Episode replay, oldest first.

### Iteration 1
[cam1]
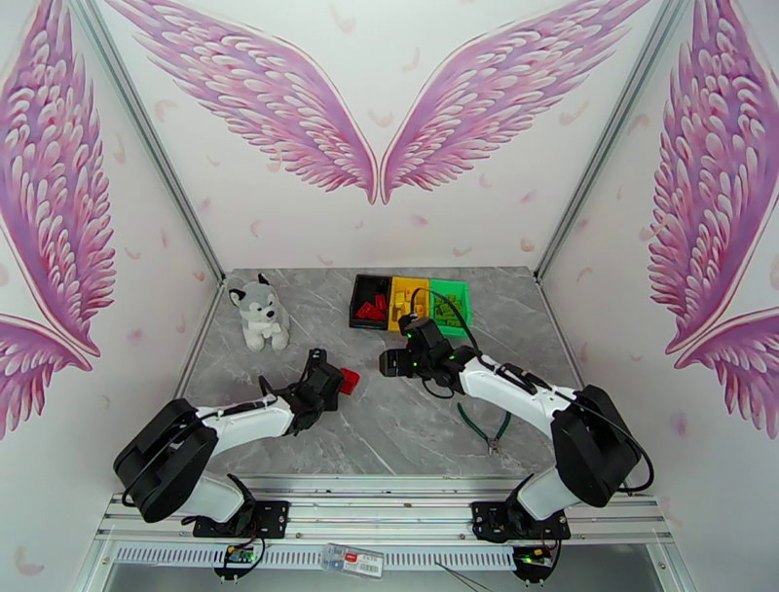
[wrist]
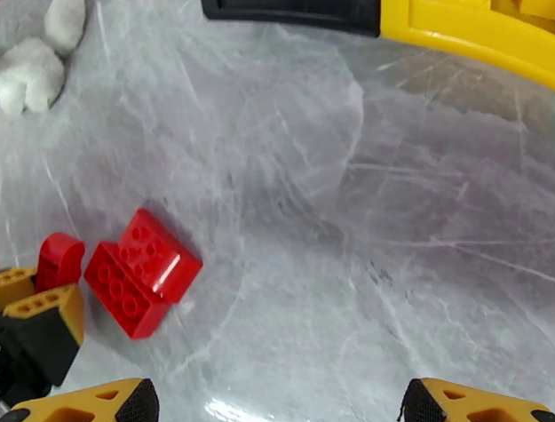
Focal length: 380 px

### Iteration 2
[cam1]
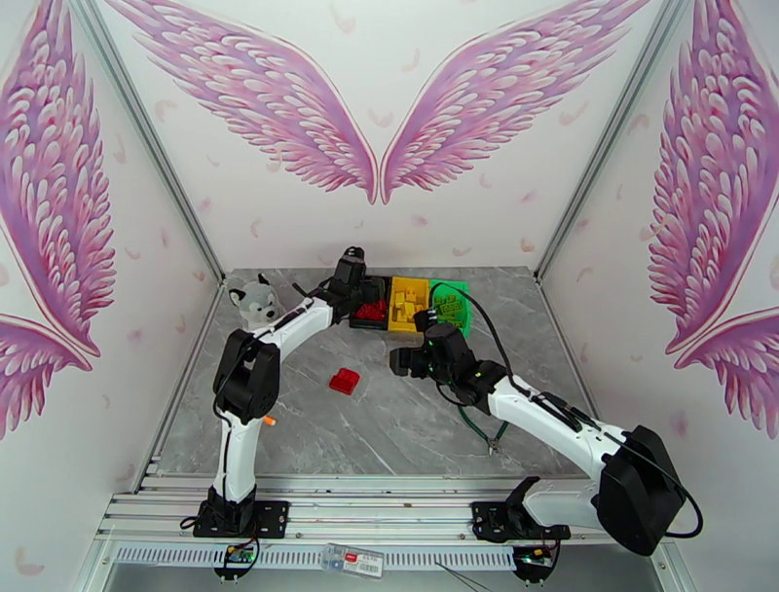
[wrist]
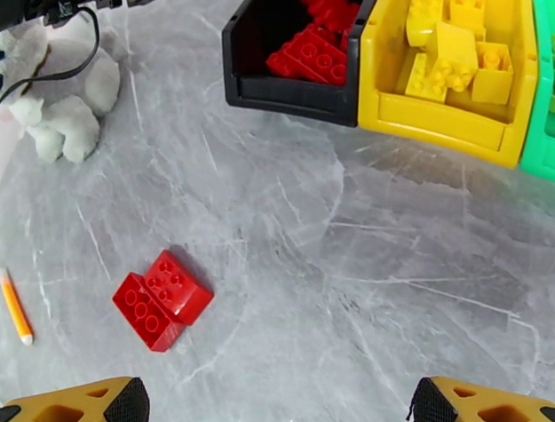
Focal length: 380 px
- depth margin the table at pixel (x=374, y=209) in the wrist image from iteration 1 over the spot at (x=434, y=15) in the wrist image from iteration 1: 4.1 cm.
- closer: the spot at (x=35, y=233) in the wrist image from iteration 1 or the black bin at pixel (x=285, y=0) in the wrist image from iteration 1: The black bin at pixel (x=285, y=0) in the wrist image from iteration 1.
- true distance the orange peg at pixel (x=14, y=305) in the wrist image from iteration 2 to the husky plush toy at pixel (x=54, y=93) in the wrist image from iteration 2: 25.6 cm.
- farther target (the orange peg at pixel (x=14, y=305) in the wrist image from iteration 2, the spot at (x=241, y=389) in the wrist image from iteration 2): The orange peg at pixel (x=14, y=305) in the wrist image from iteration 2.
